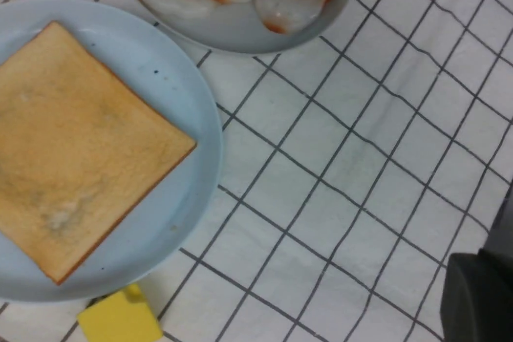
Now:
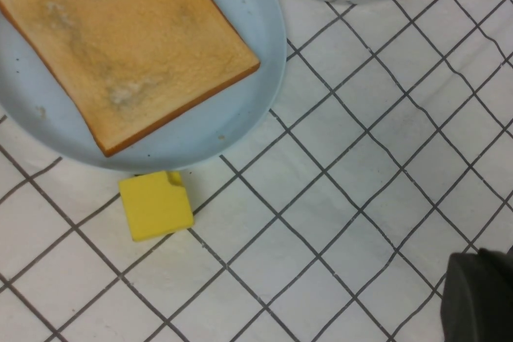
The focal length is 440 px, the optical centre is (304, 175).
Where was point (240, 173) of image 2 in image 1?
[200, 259]
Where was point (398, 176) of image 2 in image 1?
[359, 216]
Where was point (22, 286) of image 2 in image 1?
out of view
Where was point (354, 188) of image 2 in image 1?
[319, 241]
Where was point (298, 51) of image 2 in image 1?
[234, 115]
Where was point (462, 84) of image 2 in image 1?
[403, 105]
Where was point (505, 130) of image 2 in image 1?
[453, 140]
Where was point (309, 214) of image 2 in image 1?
[279, 280]
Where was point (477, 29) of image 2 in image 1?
[408, 44]
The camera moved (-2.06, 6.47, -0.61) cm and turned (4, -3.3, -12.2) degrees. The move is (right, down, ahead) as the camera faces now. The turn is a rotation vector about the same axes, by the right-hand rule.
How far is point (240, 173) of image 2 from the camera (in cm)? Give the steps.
Same point in image 1: (200, 259)
Lens distortion: small
Without the rotation = (200, 259) rotated by (-4, 3.3, 12.2) degrees = (206, 268)
Shift in y = 268 - 173 = 95 px
Pixels from centre = 268 - 175 = 93 px
Depth = (focal length * move down - pixels from centre * move ahead) / shift = (440 * 6.47 - 93 * (-0.61)) / 95 = (2846.8 - (-56.73)) / 95 = 2903.53 / 95 = 30.6 cm
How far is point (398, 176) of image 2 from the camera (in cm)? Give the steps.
Same point in image 1: (359, 216)
Lens distortion: small
Without the rotation = (359, 216) rotated by (-4, 3.3, 12.2) degrees = (372, 261)
Shift in y = 261 - 176 = 85 px
Pixels from centre = 261 - 175 = 86 px
Depth = (focal length * move down - pixels from centre * move ahead) / shift = (440 * 6.47 - 86 * (-0.61)) / 85 = (2846.8 - (-52.46)) / 85 = 2899.26 / 85 = 34.1 cm
